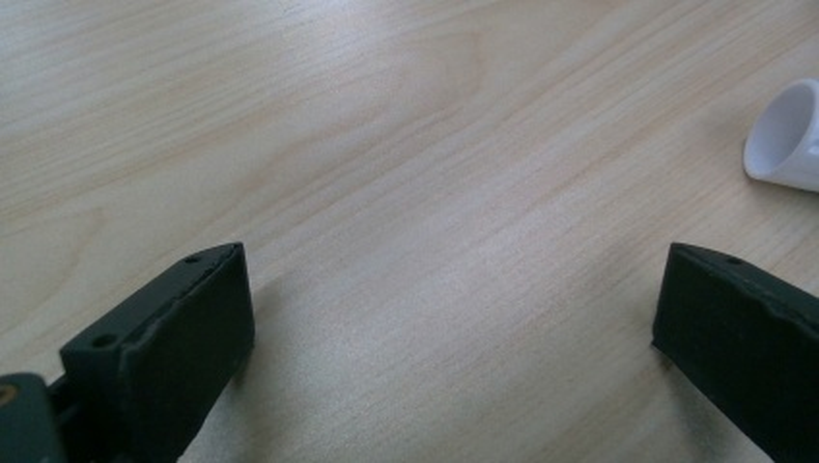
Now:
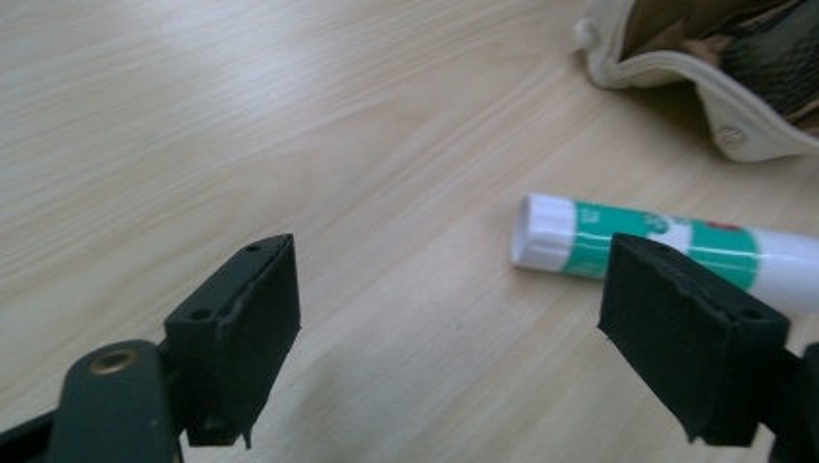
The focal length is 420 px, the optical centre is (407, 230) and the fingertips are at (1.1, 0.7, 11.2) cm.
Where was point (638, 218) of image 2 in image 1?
out of view
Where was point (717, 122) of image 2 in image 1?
out of view
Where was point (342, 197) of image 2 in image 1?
[522, 85]
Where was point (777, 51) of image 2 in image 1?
out of view
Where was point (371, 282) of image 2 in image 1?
[567, 184]
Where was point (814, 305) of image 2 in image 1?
out of view
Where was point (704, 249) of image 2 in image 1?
out of view
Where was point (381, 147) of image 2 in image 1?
[564, 32]
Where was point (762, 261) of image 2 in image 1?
out of view
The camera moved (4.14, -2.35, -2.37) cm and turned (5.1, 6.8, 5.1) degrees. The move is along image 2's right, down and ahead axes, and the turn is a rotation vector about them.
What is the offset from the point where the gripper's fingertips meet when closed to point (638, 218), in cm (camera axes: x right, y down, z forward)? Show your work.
Match in image 1: out of view, so can't triangulate
Depth: about 13.6 cm
Right of the camera = (x - centre x) * depth / focal length = (638 - 407) * 13.6 / 420 = 7.5 cm
Down from the camera = (y - centre y) * depth / focal length = (218 - 230) * 13.6 / 420 = -0.4 cm
From the fingertips = (right, down, depth) - fingertips = (7.5, -0.4, 13.6) - (1.1, 0.7, 11.2) = (6.4, -1.1, 2.4) cm
Would the fingertips close on that exact spot? no
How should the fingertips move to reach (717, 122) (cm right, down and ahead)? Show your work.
Match in image 1: out of view, so can't triangulate
Depth: about 16.6 cm
Right of the camera: about 12.4 cm
Down from the camera: about -4.3 cm
From the fingertips = (right, down, depth) - fingertips = (12.4, -4.3, 16.6) - (1.1, 0.7, 11.2) = (11.3, -5.0, 5.4) cm
Would the fingertips close on that exact spot? no
